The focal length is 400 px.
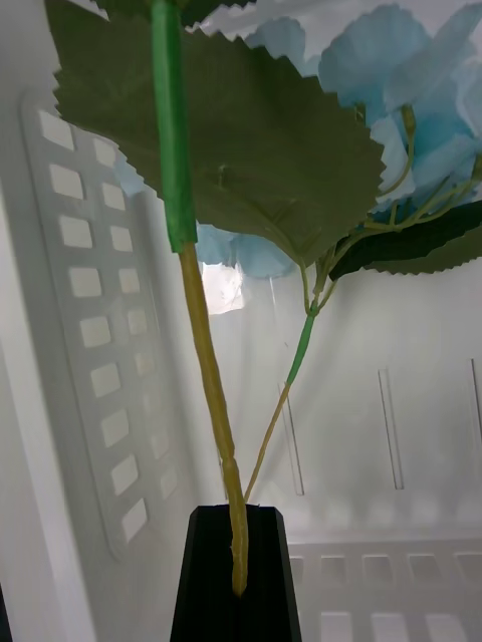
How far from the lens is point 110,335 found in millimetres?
206

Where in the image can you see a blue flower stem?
[207, 331]

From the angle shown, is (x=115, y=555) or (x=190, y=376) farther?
(x=190, y=376)

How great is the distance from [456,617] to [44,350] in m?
0.23

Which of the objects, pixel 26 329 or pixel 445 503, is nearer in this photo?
pixel 26 329

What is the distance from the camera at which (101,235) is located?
0.21 meters

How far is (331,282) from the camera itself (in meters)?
0.23

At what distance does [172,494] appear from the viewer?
24.1 centimetres

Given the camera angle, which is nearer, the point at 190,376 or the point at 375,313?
the point at 375,313

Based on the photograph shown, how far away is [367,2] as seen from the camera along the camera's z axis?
0.21m

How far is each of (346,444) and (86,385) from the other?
0.15m

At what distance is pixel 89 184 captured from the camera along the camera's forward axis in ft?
0.68

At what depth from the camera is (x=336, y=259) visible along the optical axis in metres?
0.20

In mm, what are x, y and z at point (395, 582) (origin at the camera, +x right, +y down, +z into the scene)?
(86, 144, 214)

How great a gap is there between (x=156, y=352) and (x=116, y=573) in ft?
0.39

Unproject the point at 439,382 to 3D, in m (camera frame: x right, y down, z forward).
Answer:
(0.115, 0.035, 0.225)

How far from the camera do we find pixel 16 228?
15.9cm

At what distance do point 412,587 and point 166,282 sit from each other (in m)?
0.22
